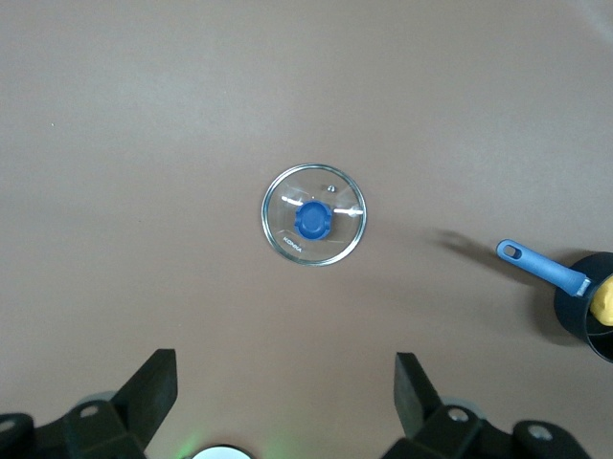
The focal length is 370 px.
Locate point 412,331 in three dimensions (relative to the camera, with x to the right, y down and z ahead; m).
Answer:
(0.183, 0.174, 0.658)

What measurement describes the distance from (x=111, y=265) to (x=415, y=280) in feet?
1.734

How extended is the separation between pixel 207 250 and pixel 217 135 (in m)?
0.193

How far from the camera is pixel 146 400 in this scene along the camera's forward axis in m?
0.122

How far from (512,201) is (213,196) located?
0.500 m

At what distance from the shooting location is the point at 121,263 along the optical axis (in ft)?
2.109

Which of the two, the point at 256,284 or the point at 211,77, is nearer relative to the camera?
the point at 211,77

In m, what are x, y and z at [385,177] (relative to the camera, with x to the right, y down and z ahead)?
(0.125, -0.093, 0.611)

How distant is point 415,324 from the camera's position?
2.151 feet

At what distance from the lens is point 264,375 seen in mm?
677

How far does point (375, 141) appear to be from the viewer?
60.1 centimetres

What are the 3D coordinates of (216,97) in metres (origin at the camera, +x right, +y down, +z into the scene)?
(-0.148, -0.218, 0.591)

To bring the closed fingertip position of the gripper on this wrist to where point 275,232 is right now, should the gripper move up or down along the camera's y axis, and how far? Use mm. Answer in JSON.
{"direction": "up", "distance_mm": 64}

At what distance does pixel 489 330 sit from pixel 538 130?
348mm

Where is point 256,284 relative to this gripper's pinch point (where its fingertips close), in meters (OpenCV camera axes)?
(-0.082, 0.026, 0.482)

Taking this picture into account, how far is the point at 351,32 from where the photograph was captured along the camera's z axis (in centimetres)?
57.1

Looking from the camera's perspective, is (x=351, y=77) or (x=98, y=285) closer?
(x=351, y=77)

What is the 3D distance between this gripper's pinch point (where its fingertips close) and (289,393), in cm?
56.9

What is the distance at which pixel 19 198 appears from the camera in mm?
623

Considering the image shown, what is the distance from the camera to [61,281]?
0.650m

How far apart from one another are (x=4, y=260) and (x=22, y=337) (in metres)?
0.144

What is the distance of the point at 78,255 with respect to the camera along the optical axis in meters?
0.641

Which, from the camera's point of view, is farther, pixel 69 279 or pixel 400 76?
pixel 69 279

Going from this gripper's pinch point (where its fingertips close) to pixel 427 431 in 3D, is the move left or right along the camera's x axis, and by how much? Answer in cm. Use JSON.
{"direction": "right", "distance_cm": 4.2}

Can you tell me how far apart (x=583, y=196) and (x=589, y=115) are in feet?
0.427
